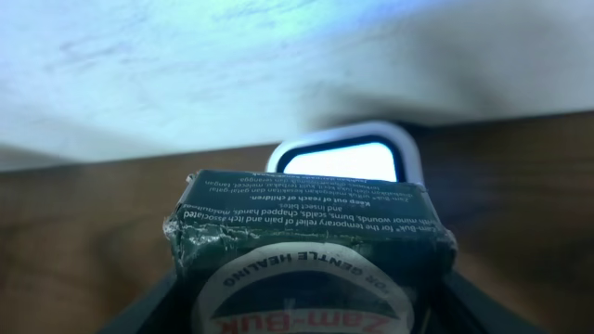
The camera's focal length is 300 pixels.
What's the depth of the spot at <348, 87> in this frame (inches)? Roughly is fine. Looks like 8 inches.
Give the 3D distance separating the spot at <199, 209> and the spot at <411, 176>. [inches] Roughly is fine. About 5 inches apart.
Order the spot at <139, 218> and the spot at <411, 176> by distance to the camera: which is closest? the spot at <411, 176>
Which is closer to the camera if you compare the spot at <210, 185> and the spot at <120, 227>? Going with the spot at <210, 185>.
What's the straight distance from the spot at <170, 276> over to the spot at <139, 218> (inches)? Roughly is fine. Close to 11 inches.
